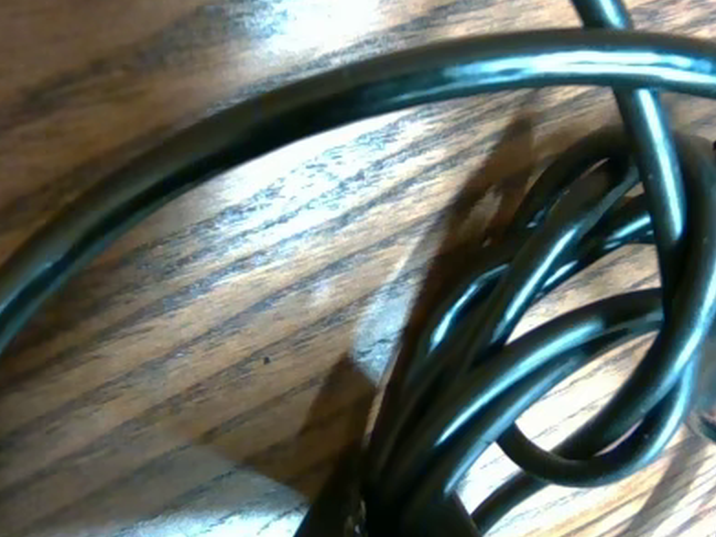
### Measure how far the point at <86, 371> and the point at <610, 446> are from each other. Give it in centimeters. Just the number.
6.6

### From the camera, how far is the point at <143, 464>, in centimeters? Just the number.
8.1

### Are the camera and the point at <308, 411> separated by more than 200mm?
No

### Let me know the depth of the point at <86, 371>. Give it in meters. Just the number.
0.074

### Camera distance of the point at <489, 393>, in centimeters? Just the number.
7.2

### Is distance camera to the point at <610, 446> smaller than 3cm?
No

